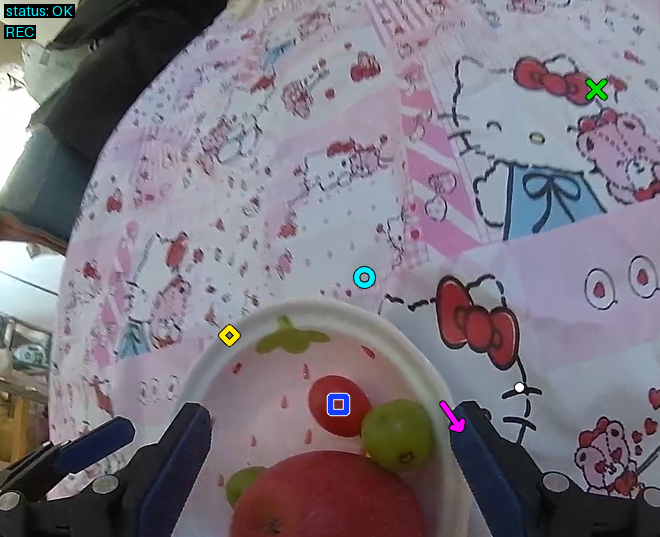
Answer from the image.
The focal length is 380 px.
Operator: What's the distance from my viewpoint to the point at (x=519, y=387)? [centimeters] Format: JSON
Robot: {"answer_cm": 13.6}
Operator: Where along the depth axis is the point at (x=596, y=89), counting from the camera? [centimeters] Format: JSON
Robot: {"answer_cm": 15.5}
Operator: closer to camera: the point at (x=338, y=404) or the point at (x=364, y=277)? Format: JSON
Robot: {"answer": "point at (x=338, y=404)"}
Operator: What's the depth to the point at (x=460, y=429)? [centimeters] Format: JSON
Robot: {"answer_cm": 10.0}
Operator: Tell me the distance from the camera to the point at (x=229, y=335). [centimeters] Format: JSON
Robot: {"answer_cm": 23.0}
